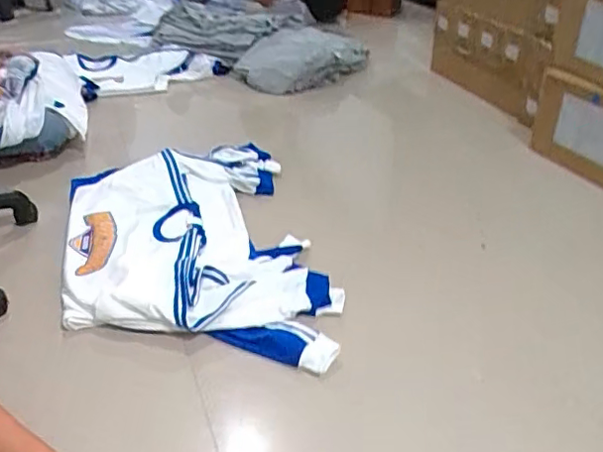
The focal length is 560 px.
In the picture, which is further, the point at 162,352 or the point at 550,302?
the point at 550,302

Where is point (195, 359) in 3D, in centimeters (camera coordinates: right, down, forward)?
(-20.1, 25.4, 106.8)

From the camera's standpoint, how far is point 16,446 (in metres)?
0.440

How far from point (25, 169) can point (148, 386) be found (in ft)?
3.355

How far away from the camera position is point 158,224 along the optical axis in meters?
1.339

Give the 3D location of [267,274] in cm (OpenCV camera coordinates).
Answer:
(-7.2, 10.1, 117.9)

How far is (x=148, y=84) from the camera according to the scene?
2.382 m

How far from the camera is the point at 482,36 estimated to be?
1.836m

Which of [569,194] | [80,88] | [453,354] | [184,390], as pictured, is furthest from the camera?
[80,88]

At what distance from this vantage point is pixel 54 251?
4.538ft

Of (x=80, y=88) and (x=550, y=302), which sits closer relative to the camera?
(x=550, y=302)

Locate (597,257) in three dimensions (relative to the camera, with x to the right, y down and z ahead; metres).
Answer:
(0.736, 0.078, 1.424)

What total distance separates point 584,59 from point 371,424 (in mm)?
1061

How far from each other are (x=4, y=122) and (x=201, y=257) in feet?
2.896

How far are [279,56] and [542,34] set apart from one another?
42.47 inches

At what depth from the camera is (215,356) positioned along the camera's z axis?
3.510 ft

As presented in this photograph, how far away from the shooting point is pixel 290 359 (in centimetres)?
105.2

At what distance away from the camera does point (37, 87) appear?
69.21 inches

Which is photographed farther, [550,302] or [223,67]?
[223,67]

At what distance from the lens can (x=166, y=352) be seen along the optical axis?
106.4 centimetres

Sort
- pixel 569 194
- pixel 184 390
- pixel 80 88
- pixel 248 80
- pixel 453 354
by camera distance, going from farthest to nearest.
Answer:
1. pixel 248 80
2. pixel 80 88
3. pixel 569 194
4. pixel 453 354
5. pixel 184 390

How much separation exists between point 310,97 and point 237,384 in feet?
4.886

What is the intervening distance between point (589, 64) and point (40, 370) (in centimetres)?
142.5
